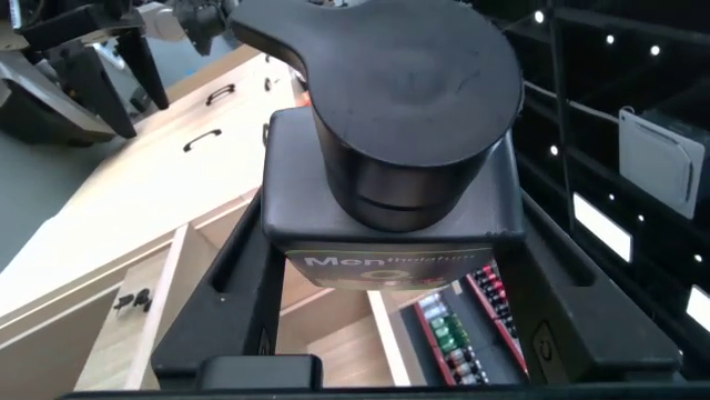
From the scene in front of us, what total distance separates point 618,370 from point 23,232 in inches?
57.16

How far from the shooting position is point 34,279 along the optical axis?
830 mm

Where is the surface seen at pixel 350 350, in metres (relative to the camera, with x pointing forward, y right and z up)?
(0.874, -0.007, -0.364)

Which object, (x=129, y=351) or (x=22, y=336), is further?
(x=22, y=336)

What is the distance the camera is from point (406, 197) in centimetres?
6.7

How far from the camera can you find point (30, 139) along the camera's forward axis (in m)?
1.258

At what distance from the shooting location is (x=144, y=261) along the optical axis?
0.704 meters

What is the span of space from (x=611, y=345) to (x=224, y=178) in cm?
85.3

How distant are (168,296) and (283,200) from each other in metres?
0.563

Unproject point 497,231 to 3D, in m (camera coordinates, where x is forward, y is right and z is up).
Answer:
(0.087, 0.035, -0.008)

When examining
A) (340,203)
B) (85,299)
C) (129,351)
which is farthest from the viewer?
(85,299)

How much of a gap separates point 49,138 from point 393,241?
1.666m

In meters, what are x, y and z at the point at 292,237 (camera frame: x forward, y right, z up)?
(0.087, -0.015, -0.009)

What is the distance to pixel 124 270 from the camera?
738mm

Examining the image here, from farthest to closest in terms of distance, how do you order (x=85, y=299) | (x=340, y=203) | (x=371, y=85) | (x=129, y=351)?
(x=85, y=299), (x=129, y=351), (x=340, y=203), (x=371, y=85)

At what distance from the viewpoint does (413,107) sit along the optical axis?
6.1 centimetres

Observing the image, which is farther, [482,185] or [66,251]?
[66,251]

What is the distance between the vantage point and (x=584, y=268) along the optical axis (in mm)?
83

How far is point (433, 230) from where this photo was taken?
0.282 ft

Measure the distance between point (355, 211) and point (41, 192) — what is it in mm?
1528

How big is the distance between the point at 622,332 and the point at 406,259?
4.9cm

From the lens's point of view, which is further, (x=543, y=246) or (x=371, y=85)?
(x=543, y=246)

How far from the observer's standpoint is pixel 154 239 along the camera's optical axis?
2.423ft
